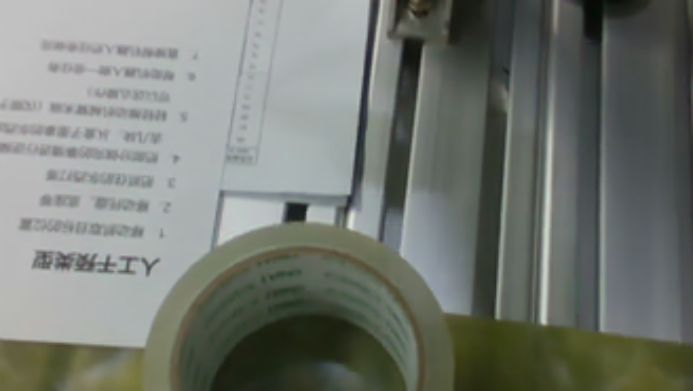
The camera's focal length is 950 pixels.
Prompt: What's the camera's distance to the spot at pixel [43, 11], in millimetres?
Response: Roughly 438 millimetres.

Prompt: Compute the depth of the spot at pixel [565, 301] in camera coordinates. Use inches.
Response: Estimated at 14.6 inches.

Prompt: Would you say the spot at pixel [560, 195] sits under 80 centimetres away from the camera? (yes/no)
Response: Yes.

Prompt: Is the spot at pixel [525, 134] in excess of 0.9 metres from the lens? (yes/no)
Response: No.

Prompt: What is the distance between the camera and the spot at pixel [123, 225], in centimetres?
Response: Roughly 38.8 centimetres.

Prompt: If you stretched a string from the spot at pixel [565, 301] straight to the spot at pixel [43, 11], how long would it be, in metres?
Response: Somewhere around 0.265 metres.

